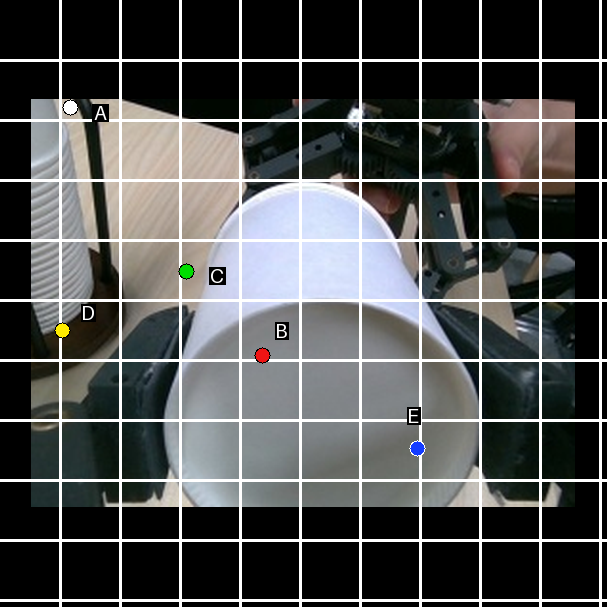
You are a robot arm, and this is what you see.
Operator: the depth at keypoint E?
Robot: 7.4 centimeters
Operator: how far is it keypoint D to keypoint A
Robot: 30.3 centimeters
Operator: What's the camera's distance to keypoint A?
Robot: 40.8 centimeters
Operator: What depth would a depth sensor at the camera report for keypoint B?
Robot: 6.8 centimeters
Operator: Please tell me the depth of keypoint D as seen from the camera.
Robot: 22.4 centimeters
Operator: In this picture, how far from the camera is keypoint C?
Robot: 29.5 centimeters
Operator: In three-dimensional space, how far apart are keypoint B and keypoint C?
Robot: 24.2 centimeters
